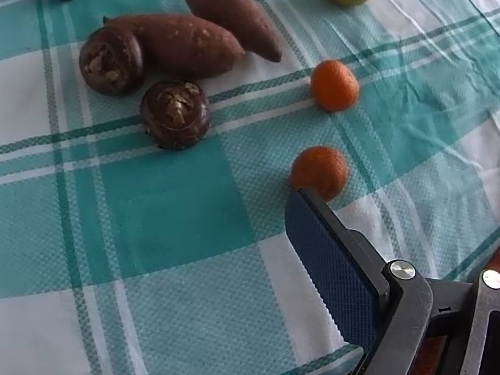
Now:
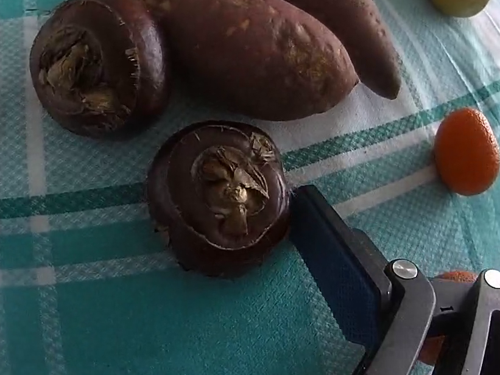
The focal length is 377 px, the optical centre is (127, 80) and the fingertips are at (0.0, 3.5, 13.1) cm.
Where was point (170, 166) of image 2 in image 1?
[148, 101]
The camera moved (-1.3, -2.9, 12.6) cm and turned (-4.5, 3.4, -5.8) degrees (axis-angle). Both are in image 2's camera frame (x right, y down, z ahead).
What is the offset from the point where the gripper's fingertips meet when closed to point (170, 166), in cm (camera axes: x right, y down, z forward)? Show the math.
Match in image 1: (148, 101)
Lens distortion: small
Corrected for the turn = (148, 101) rotated by (4.5, -3.4, 5.8) degrees = (125, 72)
Disparity in y = 72 − 166 = -94 px
Pixels from centre = 72 − 80 = -8 px
Depth = (focal length × move down − pixels from centre × move ahead) ÷ disparity = (377 × (-2.9) − (-8) × 12.6) ÷ (-94) = (-1093.3 − (-100.8)) ÷ (-94) = -992.5 ÷ (-94) = 10.6 cm
Right of the camera = (x − centre x) × depth ÷ focal length = (170 − 127) × 10.6 ÷ 377 = 1.2 cm
Down from the camera = (y − centre y) × depth ÷ focal length = (166 − 80) × 10.6 ÷ 377 = 2.4 cm
From the fingertips = (right, down, depth) − fingertips = (1.2, 2.4, 10.6) − (0.0, 3.5, 13.1) = (1.2, -1.1, -2.5) cm
Is that point where the fingertips would close? maybe
